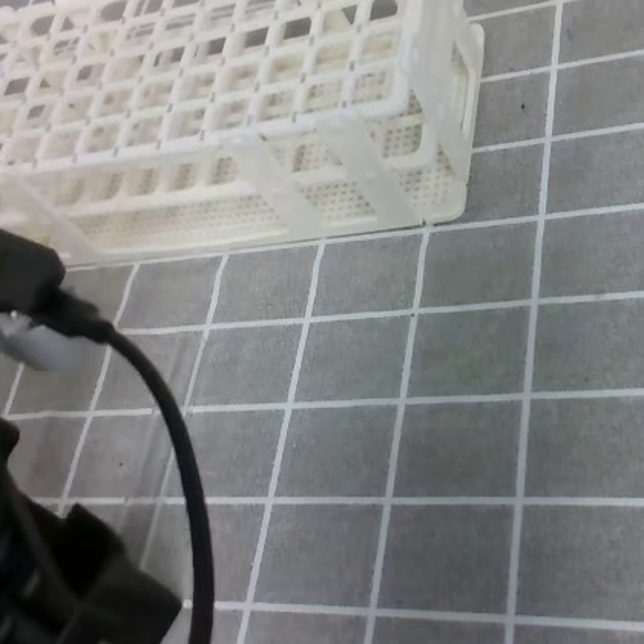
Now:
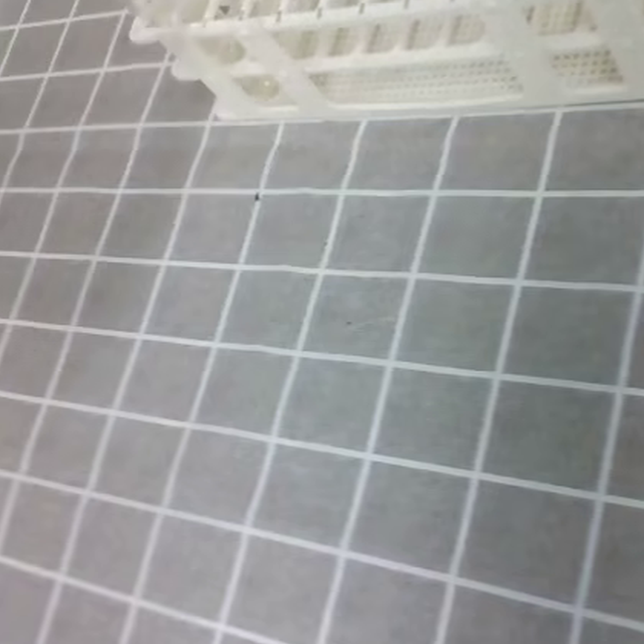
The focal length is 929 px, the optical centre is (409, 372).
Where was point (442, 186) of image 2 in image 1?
[214, 320]
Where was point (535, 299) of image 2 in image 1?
[305, 421]
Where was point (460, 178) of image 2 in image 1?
[231, 311]
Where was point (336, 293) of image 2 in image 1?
[106, 435]
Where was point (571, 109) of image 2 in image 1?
[332, 241]
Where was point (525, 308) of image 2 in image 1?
[295, 431]
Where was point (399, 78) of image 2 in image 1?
[167, 222]
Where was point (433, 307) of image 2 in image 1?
[204, 439]
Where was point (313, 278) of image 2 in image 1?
[82, 421]
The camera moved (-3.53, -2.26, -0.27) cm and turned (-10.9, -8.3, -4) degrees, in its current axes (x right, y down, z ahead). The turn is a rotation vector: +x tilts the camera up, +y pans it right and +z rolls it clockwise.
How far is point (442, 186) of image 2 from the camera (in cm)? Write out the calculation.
Same point in image 1: (214, 320)
Lens distortion: small
With the camera's turn undone = (214, 320) rotated by (10.9, 8.3, 4) degrees = (358, 132)
Shift in x = 358 - 442 = -84 px
Pixels from centre = 358 - 409 = -51 px
Depth = (focal length * move right - pixels from centre * move ahead) / shift = (929 * (-3.53) - (-51) * (-0.27)) / (-84) = (-3279.37 - 13.77) / (-84) = -3293.14 / (-84) = 39.2 cm
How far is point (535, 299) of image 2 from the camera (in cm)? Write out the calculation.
Same point in image 1: (305, 421)
Lens distortion: small
With the camera's turn undone = (305, 421) rotated by (10.9, 8.3, 4) degrees = (443, 241)
Shift in x = 443 - 535 = -92 px
Pixels from centre = 443 - 409 = 34 px
Depth = (focal length * move right - pixels from centre * move ahead) / shift = (929 * (-3.53) - 34 * (-0.27)) / (-92) = (-3279.37 - (-9.18)) / (-92) = -3270.19 / (-92) = 35.5 cm
